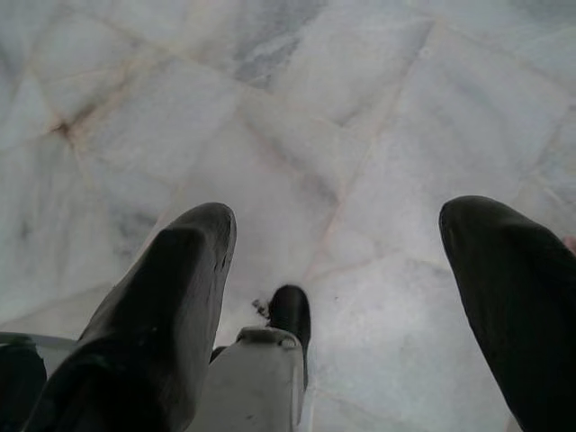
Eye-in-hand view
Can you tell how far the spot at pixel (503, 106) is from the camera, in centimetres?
62.8

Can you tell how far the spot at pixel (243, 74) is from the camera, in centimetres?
67.0

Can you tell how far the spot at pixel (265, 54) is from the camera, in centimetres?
66.8

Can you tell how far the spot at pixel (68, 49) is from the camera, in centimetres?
73.4

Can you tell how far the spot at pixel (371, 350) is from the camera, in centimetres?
63.0

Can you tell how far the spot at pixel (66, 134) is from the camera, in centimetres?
70.3

